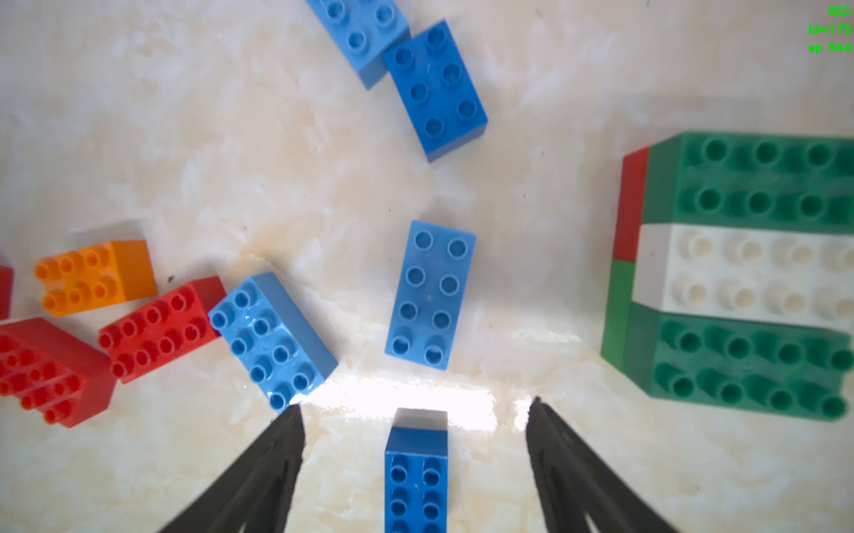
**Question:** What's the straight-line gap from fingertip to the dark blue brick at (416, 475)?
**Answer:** 6.8 centimeters

